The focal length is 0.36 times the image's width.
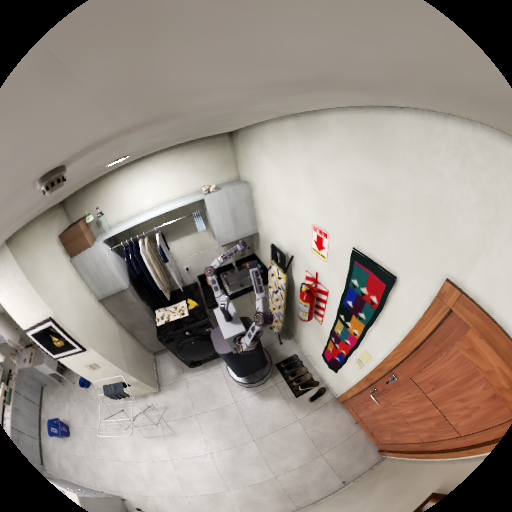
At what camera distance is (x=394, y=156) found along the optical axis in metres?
0.475

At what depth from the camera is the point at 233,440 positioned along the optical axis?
1412 mm

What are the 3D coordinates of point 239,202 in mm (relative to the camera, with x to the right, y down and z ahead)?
(-178, -576, 1924)

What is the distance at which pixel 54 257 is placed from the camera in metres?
1.013

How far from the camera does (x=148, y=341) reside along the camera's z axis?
2.250 meters

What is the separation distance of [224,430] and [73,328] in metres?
2.039

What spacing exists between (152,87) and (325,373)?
8.374 ft

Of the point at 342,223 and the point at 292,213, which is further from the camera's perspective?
the point at 292,213

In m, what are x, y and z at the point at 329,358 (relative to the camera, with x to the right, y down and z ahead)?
(0.725, 1.011, 1.527)

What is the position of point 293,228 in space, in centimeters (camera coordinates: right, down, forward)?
(29.7, -21.8, 143.1)

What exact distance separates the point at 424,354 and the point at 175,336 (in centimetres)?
222.7

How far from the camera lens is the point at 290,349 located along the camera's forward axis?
239.3cm

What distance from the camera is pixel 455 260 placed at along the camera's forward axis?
0.369 metres

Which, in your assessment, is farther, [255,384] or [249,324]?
[255,384]

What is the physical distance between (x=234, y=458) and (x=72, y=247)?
2963mm

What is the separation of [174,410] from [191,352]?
1019mm

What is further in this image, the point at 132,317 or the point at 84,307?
the point at 132,317

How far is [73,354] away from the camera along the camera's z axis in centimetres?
103.3

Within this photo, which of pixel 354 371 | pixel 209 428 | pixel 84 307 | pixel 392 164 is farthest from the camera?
pixel 209 428

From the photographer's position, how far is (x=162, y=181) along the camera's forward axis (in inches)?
68.43

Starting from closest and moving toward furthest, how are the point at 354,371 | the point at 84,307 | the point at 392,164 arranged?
1. the point at 392,164
2. the point at 354,371
3. the point at 84,307

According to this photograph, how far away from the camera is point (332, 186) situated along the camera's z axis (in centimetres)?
86.3

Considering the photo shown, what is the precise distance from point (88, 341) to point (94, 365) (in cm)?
42.1
